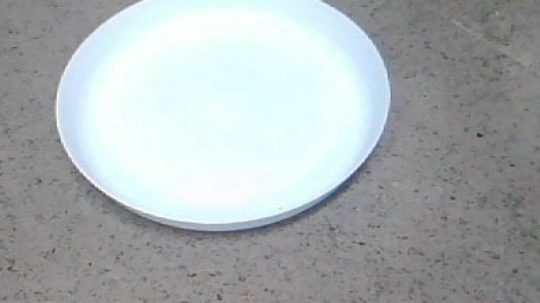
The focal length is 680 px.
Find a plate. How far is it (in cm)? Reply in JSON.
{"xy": [220, 105], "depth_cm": 38.9}
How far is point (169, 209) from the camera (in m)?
0.346
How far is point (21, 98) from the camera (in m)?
0.409
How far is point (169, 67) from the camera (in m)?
0.408
